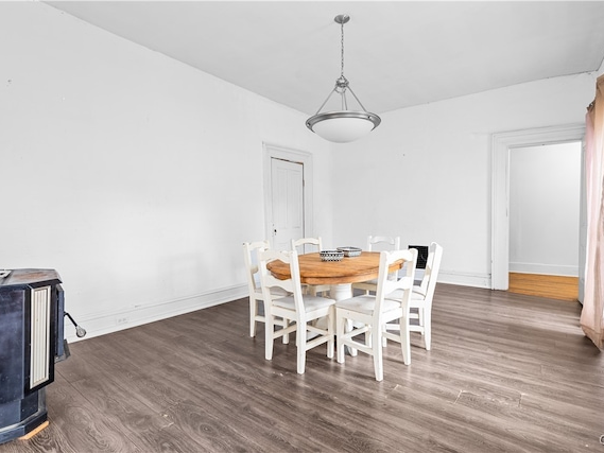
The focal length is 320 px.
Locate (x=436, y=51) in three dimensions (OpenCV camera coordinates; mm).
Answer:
(1578, -2050, 3766)

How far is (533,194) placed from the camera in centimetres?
635

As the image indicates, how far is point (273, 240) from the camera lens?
212 inches

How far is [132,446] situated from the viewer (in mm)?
1656

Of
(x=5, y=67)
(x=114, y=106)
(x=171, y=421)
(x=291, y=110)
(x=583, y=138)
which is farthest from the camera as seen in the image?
(x=291, y=110)

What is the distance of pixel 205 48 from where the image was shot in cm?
367

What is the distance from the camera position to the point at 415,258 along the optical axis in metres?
2.58

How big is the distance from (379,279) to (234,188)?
3.02 m

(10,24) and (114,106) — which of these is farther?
(114,106)

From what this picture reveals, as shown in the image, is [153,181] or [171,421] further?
[153,181]

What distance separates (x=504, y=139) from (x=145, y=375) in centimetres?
548

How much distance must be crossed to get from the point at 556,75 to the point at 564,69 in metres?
0.22

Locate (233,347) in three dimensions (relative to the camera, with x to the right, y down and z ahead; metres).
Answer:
(-0.62, 1.09, 2.92)

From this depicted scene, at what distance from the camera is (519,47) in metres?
3.70

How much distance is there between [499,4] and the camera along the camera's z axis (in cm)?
292

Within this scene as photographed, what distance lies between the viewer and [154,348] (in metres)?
2.91

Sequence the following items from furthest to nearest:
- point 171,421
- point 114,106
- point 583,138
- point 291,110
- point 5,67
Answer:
point 291,110
point 583,138
point 114,106
point 5,67
point 171,421

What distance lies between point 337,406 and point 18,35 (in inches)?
155

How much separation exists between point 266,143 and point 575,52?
13.5ft

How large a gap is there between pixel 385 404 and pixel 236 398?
943 mm

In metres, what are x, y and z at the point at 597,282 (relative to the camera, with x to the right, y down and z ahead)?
(2.63, 0.50, 2.87)

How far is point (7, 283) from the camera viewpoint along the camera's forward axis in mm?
1689
